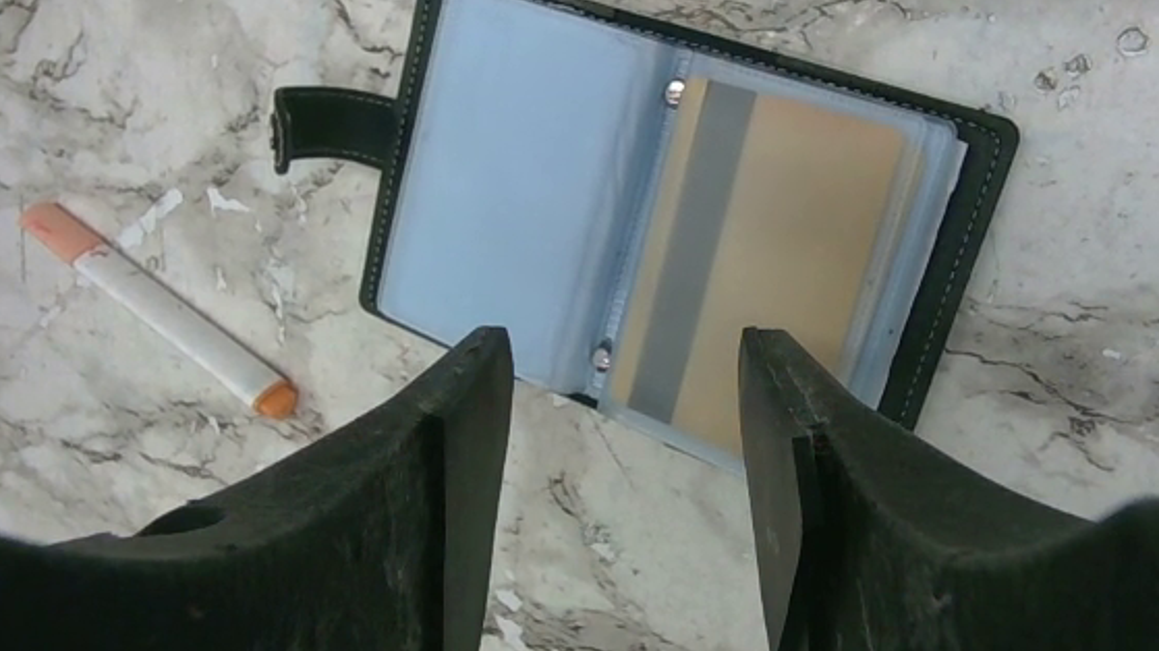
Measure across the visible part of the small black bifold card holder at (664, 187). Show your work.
True span ~ 17.7 cm
Edges: (274, 121), (952, 316)
Span in the image = sqrt((952 - 274)**2 + (316 - 121)**2) = 705 px
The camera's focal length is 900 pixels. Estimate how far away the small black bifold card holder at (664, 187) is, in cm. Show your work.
Depth = focal length * true span / span in the image = 900 * 17.7 / 705 = 22.6 cm
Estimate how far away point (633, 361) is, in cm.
22.9
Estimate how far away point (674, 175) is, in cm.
21.9
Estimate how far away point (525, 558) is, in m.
0.264
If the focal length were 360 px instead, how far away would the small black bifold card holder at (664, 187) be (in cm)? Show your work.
Depth = focal length * true span / span in the image = 360 * 17.7 / 705 = 9.0 cm
